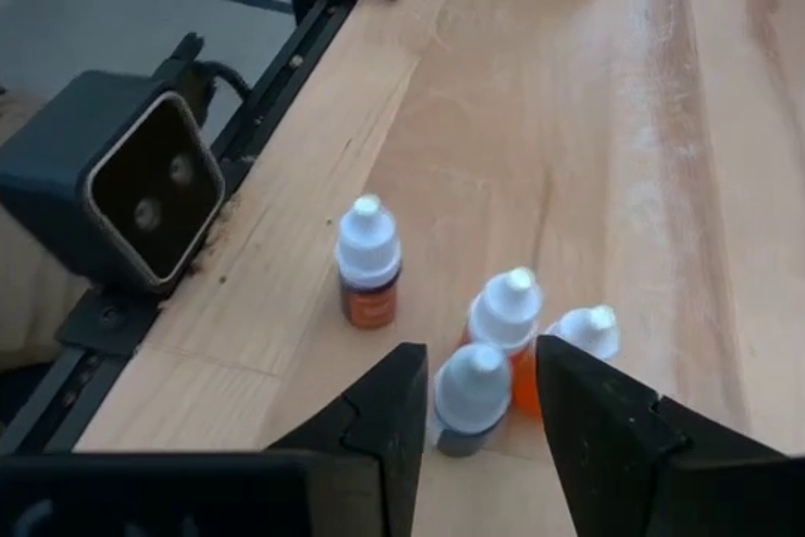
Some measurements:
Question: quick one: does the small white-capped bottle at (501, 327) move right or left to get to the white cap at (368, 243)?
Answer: Left

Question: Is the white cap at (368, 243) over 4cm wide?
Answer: No

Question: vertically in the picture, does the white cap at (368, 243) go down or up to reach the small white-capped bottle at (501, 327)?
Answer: Down

